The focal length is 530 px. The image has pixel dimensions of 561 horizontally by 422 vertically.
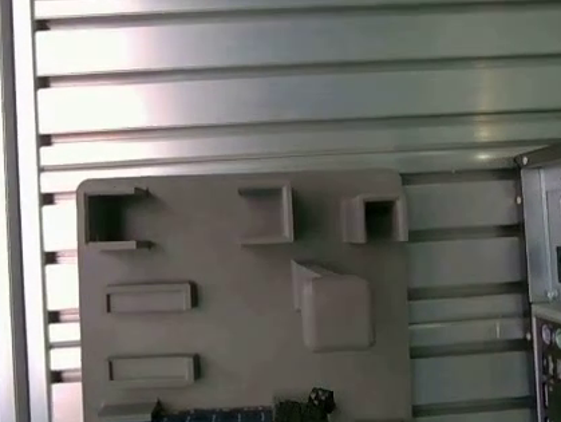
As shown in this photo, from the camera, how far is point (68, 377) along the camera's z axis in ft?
1.150

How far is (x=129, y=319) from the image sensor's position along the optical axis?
34.4 centimetres

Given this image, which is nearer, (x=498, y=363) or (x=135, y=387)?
(x=135, y=387)

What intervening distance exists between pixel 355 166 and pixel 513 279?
134 millimetres

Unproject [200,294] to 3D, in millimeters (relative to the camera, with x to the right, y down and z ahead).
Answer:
(-53, 55, 348)

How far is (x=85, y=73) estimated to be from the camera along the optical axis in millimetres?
356

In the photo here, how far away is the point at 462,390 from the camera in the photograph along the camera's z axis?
36.3 centimetres

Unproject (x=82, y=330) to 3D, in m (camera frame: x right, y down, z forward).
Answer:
(-0.130, 0.078, 0.343)

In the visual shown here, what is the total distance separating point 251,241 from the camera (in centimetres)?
31.4

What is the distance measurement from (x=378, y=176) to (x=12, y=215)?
0.812 feet

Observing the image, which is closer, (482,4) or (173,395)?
(173,395)

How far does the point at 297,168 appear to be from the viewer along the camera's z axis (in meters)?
0.362

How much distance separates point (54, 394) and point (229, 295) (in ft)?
0.443

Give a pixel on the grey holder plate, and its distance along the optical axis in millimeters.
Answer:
[228, 342], 348 millimeters

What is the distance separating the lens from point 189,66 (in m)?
0.360

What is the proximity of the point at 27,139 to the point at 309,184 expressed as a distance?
0.631 ft

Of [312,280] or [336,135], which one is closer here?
[312,280]

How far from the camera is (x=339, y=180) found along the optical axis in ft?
1.171
